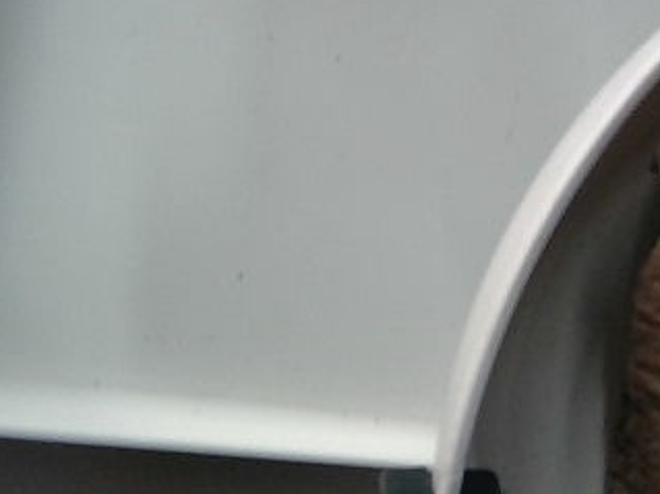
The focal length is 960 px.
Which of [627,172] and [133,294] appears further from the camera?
[133,294]

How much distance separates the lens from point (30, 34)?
224 mm

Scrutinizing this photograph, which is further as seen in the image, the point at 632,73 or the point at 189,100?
the point at 189,100

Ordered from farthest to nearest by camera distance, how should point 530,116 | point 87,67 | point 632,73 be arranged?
point 530,116 > point 87,67 > point 632,73

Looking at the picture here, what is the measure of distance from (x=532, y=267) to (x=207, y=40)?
0.12m

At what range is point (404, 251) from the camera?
0.27 m

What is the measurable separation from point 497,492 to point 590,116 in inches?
2.55

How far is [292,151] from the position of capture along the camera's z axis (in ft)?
0.82

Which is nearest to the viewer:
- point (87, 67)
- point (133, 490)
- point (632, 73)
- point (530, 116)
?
point (632, 73)

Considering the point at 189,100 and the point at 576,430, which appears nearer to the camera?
the point at 576,430

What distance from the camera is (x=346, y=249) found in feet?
0.85

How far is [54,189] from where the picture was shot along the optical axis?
0.23m

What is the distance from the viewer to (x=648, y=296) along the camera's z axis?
0.16 meters

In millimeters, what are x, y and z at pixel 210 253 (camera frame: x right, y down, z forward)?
(-31, 1, 247)

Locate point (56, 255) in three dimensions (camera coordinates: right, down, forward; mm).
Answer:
(-65, 2, 233)

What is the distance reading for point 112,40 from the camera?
23.1 centimetres

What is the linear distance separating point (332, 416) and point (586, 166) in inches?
5.05

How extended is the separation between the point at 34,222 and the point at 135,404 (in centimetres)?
5.1

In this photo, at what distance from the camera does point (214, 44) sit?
0.24 metres

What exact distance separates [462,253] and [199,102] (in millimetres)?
86

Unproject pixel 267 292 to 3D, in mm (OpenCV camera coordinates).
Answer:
(-16, 12, 253)

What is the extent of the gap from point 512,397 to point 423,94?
11.4 cm

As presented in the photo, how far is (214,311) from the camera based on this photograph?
249 millimetres
